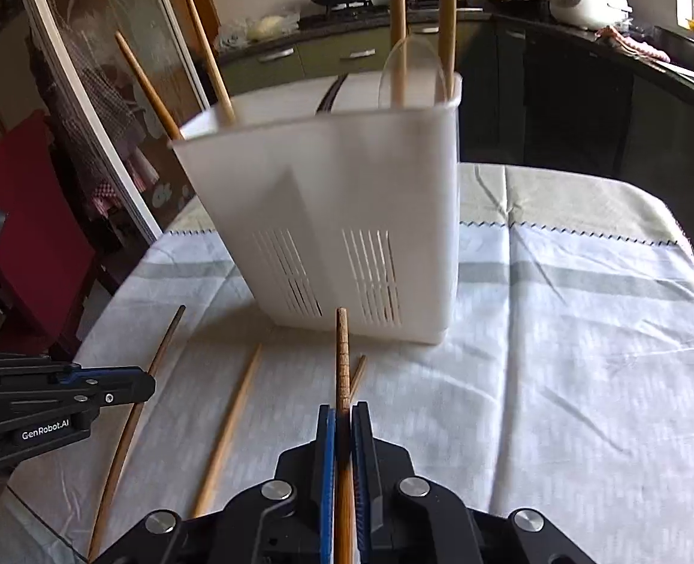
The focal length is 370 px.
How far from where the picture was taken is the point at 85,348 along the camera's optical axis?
0.30 metres

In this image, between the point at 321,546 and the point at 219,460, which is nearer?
the point at 321,546

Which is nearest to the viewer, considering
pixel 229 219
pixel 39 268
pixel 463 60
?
pixel 229 219

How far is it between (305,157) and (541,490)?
20.1cm

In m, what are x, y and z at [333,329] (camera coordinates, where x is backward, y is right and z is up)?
(-0.254, -0.009, -0.033)

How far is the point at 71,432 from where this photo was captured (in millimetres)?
115

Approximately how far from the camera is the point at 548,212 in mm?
308

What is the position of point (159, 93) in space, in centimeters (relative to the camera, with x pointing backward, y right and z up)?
(-98.9, -60.2, 64.1)

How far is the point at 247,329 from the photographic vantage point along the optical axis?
0.28 metres

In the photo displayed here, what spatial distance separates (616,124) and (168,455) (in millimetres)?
1168

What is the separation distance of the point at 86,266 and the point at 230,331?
1076 millimetres

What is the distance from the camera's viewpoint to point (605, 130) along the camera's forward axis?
0.82m

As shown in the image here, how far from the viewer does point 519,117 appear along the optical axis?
135.0 cm

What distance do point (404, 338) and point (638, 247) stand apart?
9.43 inches

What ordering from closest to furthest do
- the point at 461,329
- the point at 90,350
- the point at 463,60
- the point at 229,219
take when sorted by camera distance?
the point at 229,219
the point at 461,329
the point at 90,350
the point at 463,60

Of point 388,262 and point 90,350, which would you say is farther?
point 90,350

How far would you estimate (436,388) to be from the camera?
0.21 metres

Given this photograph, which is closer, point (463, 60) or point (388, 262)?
point (388, 262)

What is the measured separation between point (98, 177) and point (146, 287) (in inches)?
34.71

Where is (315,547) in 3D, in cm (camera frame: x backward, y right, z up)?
(-6.2, -0.6, -5.5)

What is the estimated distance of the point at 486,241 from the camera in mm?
294

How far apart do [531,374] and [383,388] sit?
9.4cm

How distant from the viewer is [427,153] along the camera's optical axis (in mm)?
136
